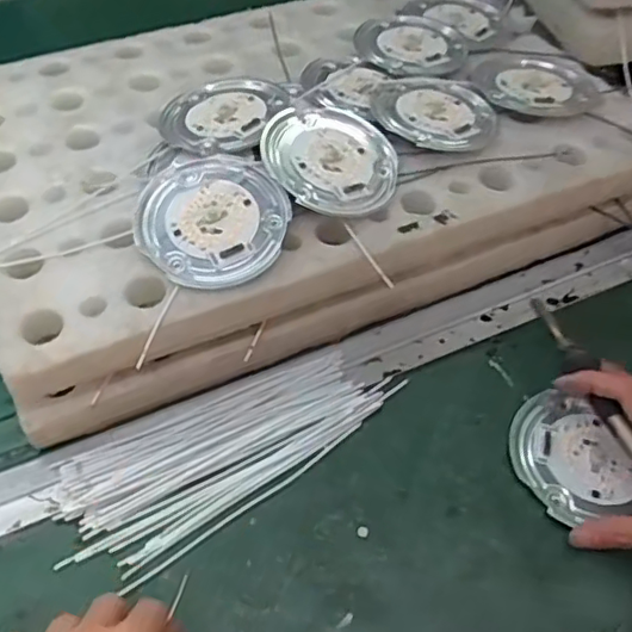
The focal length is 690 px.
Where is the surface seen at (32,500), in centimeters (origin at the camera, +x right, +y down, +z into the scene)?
(-18.0, 11.7, 43.9)

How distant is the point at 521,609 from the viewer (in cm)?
40.5

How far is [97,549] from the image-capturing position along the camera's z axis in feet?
1.379

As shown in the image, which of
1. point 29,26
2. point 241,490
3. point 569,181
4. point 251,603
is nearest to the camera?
point 251,603

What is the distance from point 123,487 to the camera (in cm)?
44.2

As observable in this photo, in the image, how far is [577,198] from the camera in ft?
1.785

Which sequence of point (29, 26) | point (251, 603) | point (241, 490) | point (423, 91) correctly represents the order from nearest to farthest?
1. point (251, 603)
2. point (241, 490)
3. point (423, 91)
4. point (29, 26)

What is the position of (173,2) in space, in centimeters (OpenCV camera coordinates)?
(-20.7, -45.5, 98.3)

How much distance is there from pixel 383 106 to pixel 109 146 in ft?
0.757

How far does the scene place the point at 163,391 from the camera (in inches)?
18.92

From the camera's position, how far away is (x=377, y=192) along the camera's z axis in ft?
1.683

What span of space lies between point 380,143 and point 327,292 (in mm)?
137

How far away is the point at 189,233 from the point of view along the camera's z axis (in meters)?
0.475

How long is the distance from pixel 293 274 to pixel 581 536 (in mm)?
241

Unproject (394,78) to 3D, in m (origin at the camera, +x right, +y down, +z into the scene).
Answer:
(0.069, -0.209, 0.603)

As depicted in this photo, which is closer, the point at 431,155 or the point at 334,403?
the point at 334,403

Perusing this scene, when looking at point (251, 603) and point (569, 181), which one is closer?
point (251, 603)

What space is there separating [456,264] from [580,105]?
0.188 m

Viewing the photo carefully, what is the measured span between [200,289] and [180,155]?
0.126 meters

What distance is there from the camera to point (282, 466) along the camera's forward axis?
45.9cm

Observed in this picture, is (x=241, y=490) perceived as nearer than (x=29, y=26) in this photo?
Yes

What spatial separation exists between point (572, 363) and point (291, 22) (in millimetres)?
443

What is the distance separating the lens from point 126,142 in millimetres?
565
